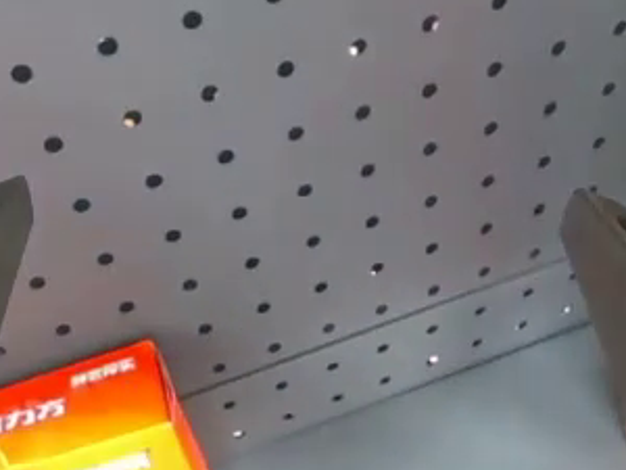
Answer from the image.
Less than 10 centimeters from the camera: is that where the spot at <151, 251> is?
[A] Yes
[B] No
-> B
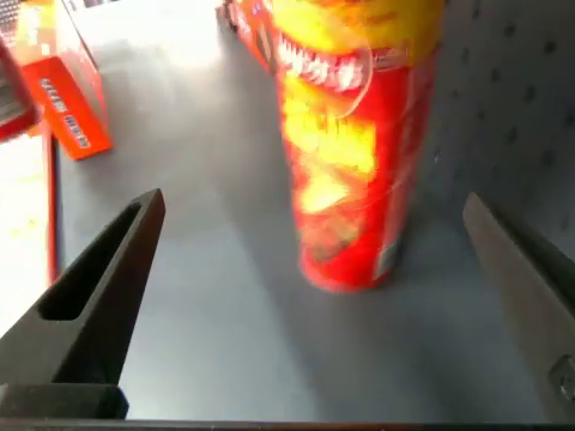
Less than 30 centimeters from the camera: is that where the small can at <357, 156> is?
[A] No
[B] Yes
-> B
